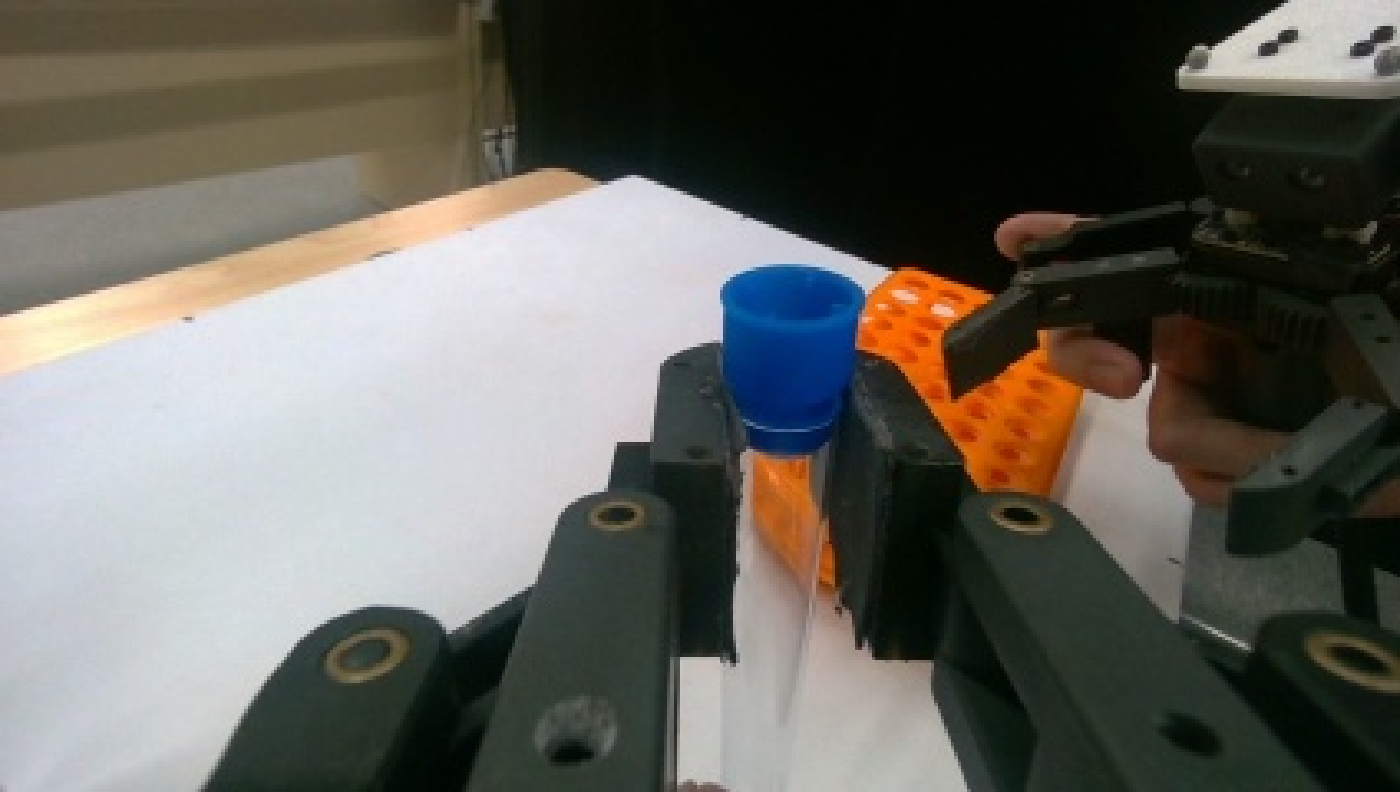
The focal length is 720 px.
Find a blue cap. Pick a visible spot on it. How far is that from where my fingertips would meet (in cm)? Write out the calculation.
Where the fingertips would meet: pixel (762, 408), depth ≈ 11.2 cm
Blue cap: pixel (794, 305), depth ≈ 9.8 cm
Ahead = object depth - fingertip depth = 9.8 - 11.2 = -1.4 cm
Right of the fingertips ≈ 0.3 cm
Down from the fingertips ≈ -1.4 cm
Straight-line distance = √(ahead² + right² + down²) = √((-1.4)² + 0.3² + (-1.4)²) = 2.0 cm
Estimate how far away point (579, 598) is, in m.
0.061
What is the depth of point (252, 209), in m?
1.991
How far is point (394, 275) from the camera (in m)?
0.472
